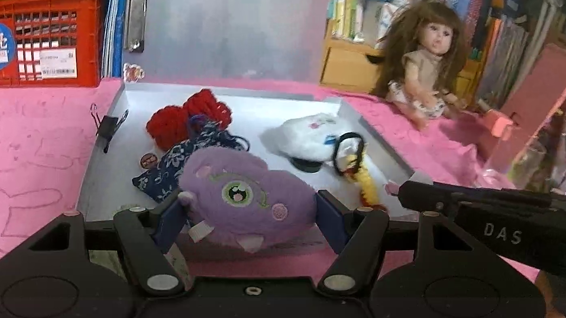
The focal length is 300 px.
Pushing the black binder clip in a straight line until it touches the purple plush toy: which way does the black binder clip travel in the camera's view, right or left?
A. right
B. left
A

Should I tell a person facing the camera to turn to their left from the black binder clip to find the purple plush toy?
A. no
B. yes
B

